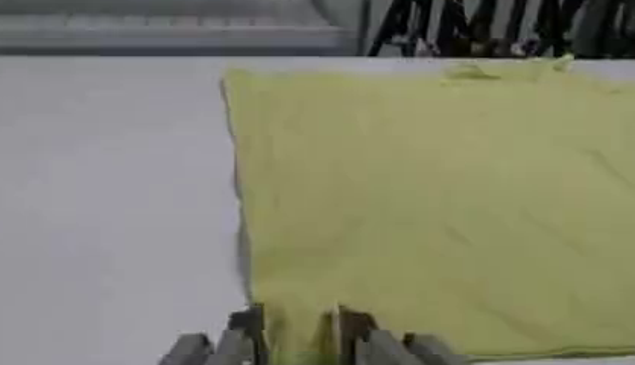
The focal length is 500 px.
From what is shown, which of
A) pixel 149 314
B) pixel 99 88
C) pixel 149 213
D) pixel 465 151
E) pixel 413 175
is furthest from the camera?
pixel 99 88

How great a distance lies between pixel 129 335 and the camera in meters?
0.216

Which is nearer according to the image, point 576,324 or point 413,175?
point 576,324

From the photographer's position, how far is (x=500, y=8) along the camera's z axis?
135.3cm

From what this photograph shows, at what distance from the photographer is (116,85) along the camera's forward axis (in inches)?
19.99

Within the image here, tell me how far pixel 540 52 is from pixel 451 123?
1193 millimetres

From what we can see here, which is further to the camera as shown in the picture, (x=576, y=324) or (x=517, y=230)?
(x=517, y=230)

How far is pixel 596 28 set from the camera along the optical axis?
148.0 centimetres

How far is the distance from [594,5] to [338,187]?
1.449 m

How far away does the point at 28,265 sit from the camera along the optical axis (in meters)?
0.250

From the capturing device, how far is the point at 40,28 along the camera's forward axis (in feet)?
3.222

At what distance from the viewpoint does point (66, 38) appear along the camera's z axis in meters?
0.979

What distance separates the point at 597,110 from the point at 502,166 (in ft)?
0.677

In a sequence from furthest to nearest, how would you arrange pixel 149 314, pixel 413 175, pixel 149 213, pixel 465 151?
pixel 465 151
pixel 413 175
pixel 149 213
pixel 149 314

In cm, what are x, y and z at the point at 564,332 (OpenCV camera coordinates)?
(11.5, 7.1, 24.3)

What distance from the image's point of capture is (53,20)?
3.403 ft

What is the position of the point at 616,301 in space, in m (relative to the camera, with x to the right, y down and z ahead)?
(0.151, 0.061, 0.266)

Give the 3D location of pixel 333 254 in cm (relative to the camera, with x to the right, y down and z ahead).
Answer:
(0.8, 4.0, 27.8)

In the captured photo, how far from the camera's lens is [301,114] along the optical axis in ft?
1.500

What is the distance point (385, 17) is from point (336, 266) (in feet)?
4.350

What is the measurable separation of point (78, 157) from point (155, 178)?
0.070 m

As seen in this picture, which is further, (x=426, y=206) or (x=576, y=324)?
(x=426, y=206)

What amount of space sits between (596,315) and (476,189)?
12.5 centimetres
